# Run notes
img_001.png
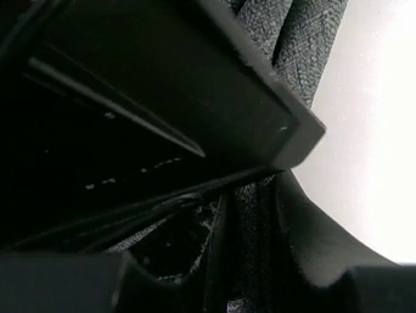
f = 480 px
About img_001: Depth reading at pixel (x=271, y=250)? 12.3 cm.
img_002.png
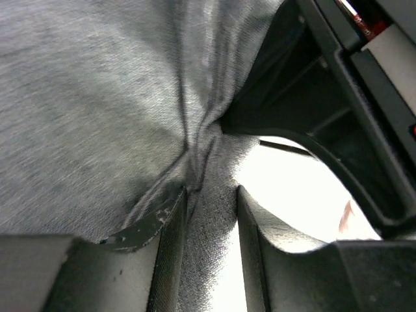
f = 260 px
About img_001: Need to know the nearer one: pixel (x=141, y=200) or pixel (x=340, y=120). Pixel (x=141, y=200).
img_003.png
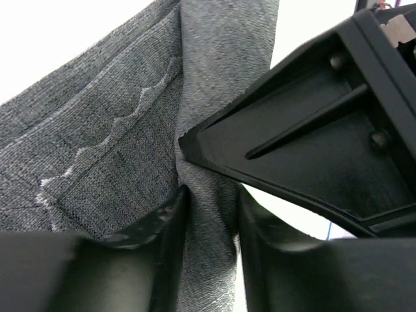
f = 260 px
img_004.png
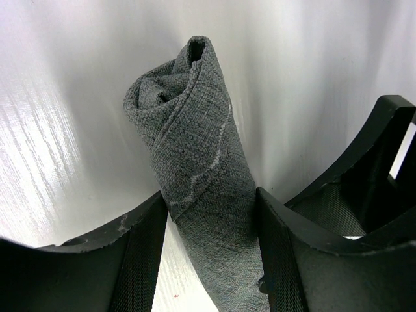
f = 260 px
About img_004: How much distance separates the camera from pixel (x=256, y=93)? 15.6 cm.
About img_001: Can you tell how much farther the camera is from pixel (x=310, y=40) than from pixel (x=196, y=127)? 3.3 cm.
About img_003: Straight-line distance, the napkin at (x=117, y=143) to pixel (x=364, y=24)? 10.7 cm.
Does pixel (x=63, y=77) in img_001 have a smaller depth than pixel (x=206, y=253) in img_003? Yes.
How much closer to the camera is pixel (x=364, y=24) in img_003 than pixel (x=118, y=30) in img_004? 3.9 cm.
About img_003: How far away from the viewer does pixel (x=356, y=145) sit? 8.9 cm.
